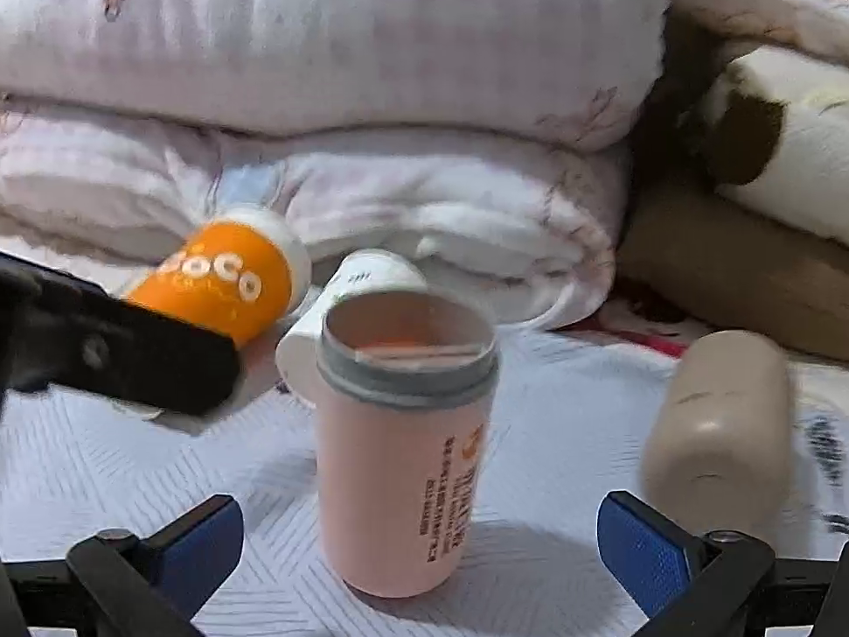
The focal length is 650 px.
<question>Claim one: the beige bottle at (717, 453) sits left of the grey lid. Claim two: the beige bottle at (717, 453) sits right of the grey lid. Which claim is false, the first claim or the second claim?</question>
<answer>the first claim</answer>
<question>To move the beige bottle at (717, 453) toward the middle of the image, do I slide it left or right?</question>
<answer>left</answer>
